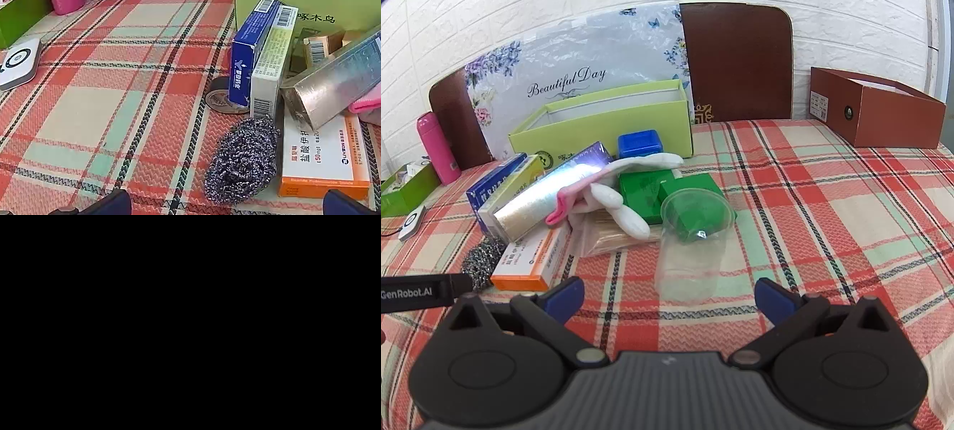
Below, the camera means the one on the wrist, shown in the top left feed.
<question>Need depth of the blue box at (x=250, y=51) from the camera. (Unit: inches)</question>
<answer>The distance from the camera to the blue box at (x=250, y=51) is 8.2in.</answer>
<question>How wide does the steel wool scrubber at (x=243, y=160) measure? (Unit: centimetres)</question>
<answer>The steel wool scrubber at (x=243, y=160) is approximately 4.4cm in width.</answer>
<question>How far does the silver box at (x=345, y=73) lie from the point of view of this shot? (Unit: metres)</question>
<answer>From where the picture was taken, the silver box at (x=345, y=73) is about 0.221m away.</answer>
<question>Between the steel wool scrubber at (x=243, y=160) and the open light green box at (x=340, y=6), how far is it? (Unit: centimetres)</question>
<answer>The steel wool scrubber at (x=243, y=160) lies at a distance from the open light green box at (x=340, y=6) of about 22.7cm.</answer>
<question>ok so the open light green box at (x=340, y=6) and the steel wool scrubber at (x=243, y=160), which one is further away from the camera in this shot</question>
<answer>Seen from the camera, of the open light green box at (x=340, y=6) and the steel wool scrubber at (x=243, y=160) the further one is the open light green box.</answer>
